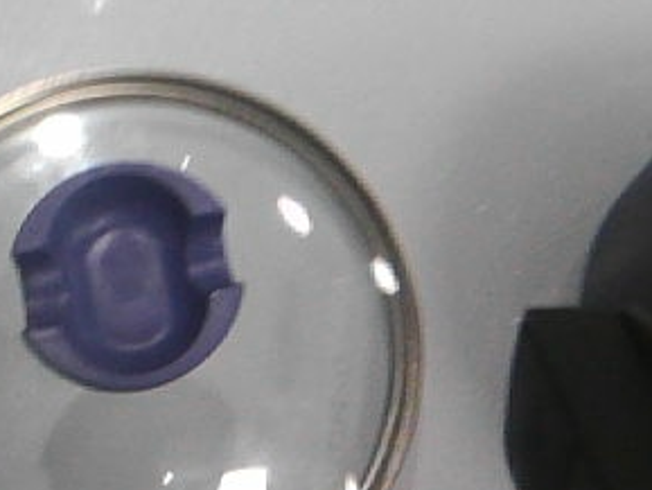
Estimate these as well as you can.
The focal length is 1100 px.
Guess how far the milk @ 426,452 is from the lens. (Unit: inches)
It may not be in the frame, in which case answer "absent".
absent
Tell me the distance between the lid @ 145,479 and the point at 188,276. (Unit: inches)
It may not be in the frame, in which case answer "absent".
2.8 in
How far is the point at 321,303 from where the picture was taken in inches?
13.5 in
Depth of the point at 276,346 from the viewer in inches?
13.2 in
